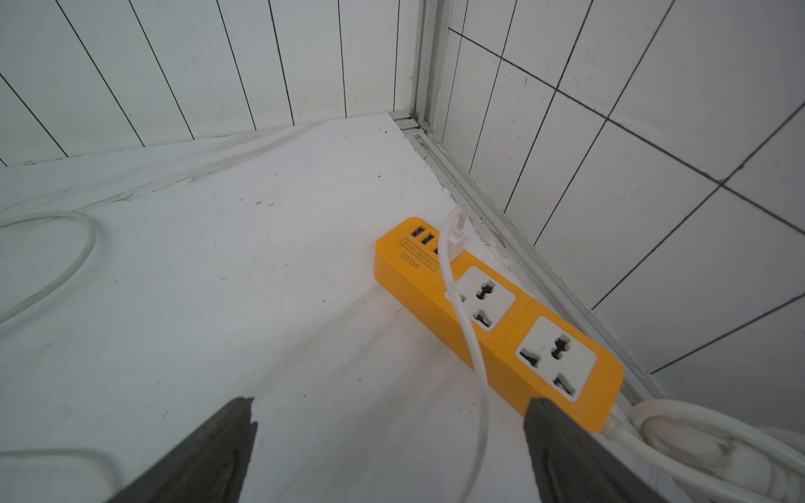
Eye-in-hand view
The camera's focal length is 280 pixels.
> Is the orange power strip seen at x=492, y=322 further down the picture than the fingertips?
No
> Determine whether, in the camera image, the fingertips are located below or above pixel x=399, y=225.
Below
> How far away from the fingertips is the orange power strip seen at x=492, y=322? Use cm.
Roughly 9.4 cm
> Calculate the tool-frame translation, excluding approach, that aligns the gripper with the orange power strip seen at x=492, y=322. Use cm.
Right: 5.9 cm, down: 2.2 cm
